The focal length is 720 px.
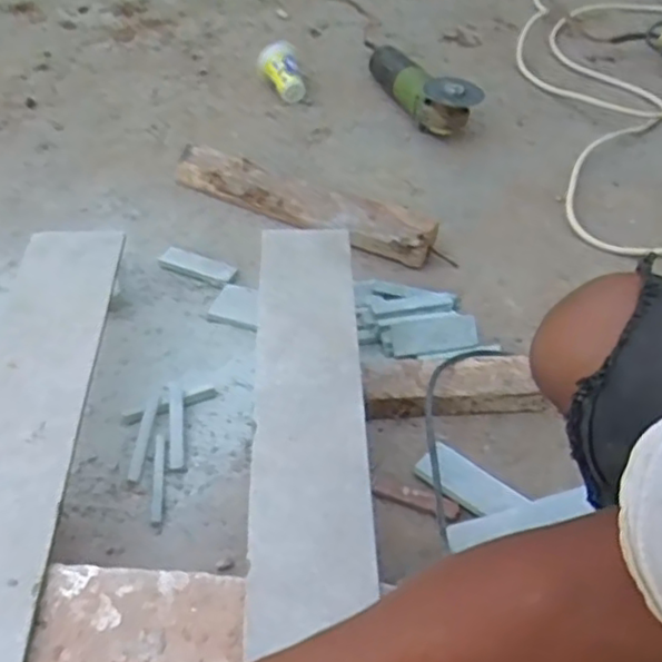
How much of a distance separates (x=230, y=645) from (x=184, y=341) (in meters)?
0.408

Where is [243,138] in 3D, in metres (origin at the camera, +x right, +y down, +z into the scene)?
(-0.142, -0.310, 1.157)

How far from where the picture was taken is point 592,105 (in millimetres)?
1154

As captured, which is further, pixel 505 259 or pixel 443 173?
pixel 443 173

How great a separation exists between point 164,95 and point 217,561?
2.909ft

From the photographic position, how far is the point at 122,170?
1086 mm

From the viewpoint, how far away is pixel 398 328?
825 millimetres

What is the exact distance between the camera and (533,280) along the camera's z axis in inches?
35.36

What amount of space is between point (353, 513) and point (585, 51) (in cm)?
102.0

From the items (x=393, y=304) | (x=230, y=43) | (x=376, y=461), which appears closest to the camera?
(x=376, y=461)

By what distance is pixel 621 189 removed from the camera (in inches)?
40.03

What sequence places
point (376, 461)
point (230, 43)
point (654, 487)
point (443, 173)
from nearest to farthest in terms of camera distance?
point (654, 487) < point (376, 461) < point (443, 173) < point (230, 43)

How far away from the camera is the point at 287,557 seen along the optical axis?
0.550 meters

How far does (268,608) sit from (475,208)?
2.127ft

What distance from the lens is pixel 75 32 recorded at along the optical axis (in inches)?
56.23

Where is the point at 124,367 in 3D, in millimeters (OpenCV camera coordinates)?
(-235, 42, 812)

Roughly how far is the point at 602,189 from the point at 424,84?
11.86 inches

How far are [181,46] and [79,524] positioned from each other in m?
1.024

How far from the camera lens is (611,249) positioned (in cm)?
94.3

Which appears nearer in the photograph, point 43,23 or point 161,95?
point 161,95

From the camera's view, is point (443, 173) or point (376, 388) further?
point (443, 173)

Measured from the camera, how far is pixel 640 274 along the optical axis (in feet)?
1.466

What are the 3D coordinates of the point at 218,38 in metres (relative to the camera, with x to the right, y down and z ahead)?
(-0.216, -0.563, 1.385)
